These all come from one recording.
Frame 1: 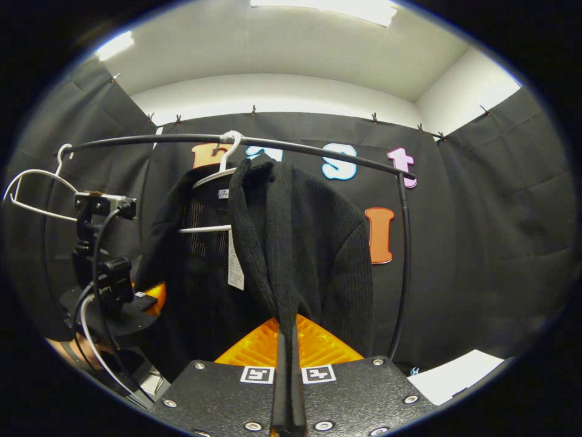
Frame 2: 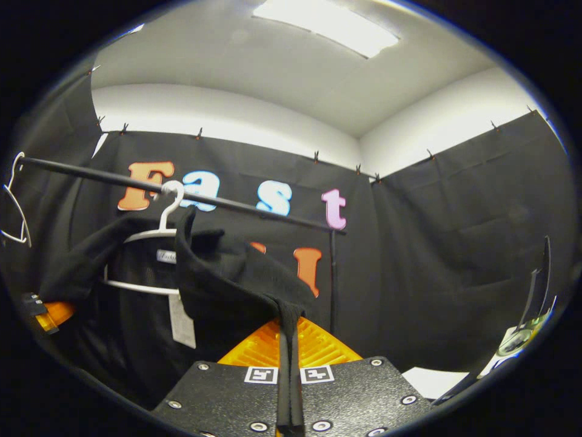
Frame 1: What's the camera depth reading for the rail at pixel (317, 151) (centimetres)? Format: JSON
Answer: {"result_cm": 37.5}
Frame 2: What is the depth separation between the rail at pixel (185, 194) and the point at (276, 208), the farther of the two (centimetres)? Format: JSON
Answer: {"result_cm": 81.8}
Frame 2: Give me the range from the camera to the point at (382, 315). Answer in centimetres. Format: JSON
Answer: {"result_cm": 111.0}
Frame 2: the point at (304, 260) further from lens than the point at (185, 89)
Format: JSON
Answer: {"result": false}
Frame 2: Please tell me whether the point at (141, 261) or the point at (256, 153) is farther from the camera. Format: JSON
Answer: {"result": "point at (256, 153)"}
